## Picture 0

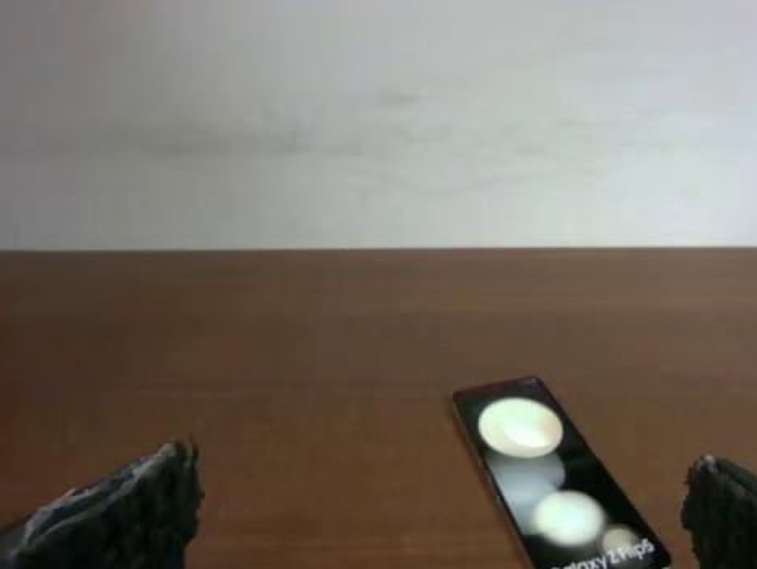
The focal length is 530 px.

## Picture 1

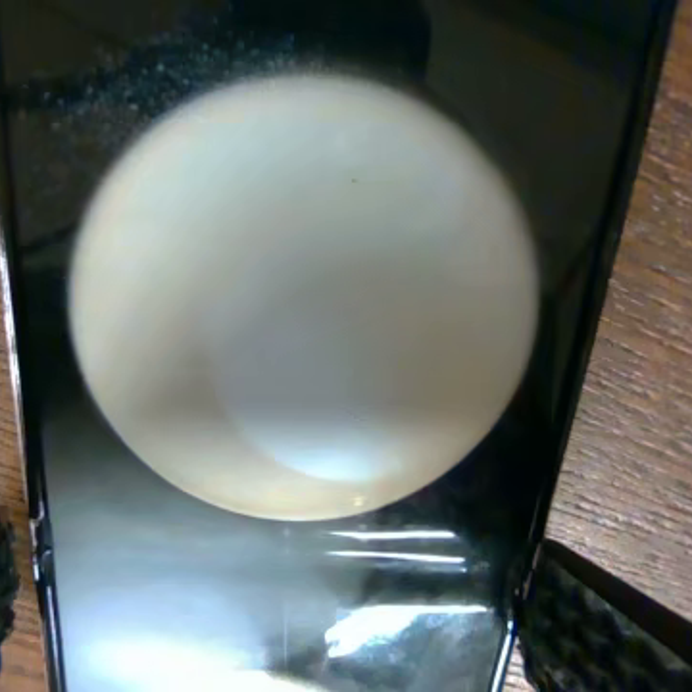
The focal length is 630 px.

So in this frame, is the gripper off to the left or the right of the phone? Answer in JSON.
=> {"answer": "right"}
